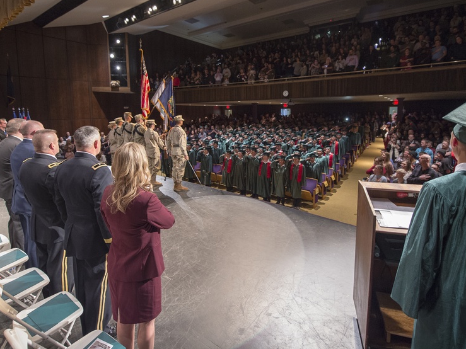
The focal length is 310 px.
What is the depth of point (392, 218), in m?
1.914
